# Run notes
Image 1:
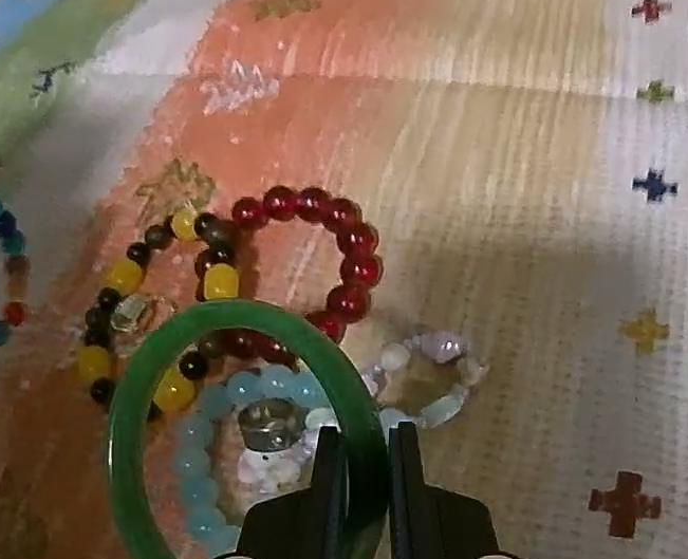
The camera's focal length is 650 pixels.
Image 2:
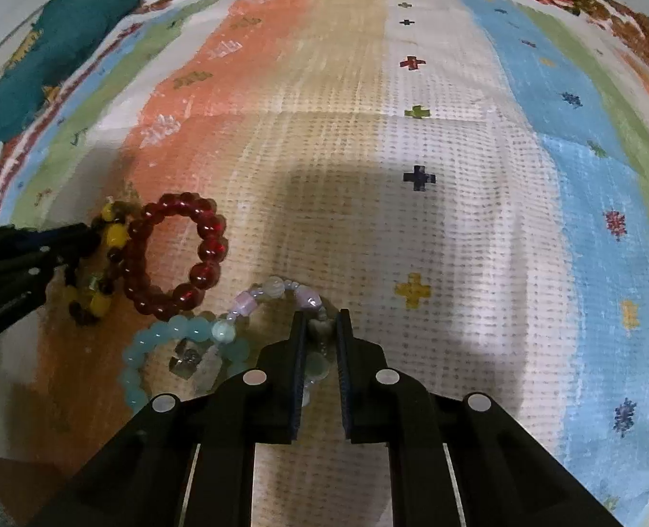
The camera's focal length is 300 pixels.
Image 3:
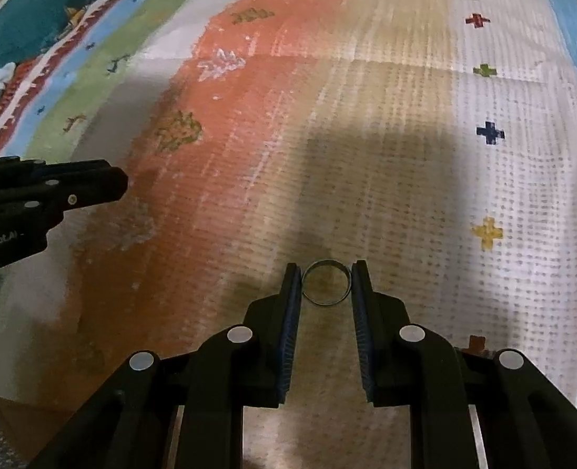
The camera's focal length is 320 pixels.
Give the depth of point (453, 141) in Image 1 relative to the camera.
It's roughly 0.251 m from the lens.
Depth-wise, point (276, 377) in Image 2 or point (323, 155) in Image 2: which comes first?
The nearer one is point (276, 377) in Image 2.
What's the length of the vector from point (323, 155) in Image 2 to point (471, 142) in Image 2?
About 0.087 m apart.
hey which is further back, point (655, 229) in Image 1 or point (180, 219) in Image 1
Point (180, 219) in Image 1 is farther.
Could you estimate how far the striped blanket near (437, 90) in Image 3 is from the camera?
It's 0.162 m away.
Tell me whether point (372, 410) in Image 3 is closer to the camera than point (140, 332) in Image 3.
Yep
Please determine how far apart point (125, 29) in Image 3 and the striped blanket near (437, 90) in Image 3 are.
0.372 m
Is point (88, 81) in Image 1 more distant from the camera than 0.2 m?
Yep
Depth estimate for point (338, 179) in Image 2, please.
I'd estimate 0.148 m.
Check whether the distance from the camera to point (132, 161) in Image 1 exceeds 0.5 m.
Nope
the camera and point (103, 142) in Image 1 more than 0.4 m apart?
Nope
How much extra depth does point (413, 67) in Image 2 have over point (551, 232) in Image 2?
Around 0.063 m deeper.
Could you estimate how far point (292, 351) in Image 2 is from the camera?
It's about 0.092 m away.
